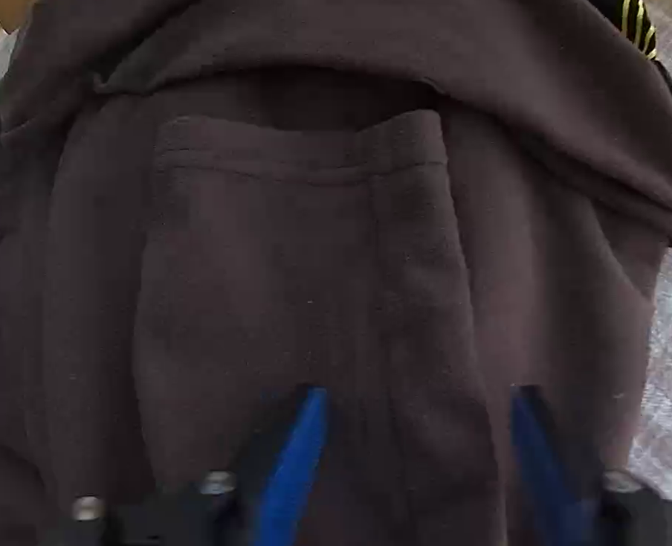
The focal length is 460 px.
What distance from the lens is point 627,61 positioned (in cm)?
13.0

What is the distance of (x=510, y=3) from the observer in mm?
146

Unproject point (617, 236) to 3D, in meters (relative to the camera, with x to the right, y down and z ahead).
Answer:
(0.101, -0.013, 0.142)

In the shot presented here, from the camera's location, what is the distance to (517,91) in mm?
142

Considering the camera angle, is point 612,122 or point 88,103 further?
point 88,103

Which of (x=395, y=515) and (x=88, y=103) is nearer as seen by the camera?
(x=395, y=515)

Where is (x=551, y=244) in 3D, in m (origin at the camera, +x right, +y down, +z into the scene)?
(0.073, -0.010, 0.144)

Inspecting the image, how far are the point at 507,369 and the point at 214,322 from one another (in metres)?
0.09

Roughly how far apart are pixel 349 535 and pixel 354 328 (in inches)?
2.63

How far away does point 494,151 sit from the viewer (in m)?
0.15

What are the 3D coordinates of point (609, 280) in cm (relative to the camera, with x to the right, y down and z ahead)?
(9.1, 0.3, 13.3)

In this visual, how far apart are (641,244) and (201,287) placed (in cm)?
15.6

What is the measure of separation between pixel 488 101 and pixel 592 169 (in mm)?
45

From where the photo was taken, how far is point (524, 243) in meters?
0.14

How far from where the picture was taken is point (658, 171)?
0.13m

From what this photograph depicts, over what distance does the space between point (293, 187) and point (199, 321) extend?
5.4 centimetres

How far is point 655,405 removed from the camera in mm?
137

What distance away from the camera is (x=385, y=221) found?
0.14m

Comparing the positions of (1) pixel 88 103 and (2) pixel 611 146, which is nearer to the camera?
(2) pixel 611 146

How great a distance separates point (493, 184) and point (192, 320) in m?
0.11

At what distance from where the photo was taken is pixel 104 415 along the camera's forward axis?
0.15 meters
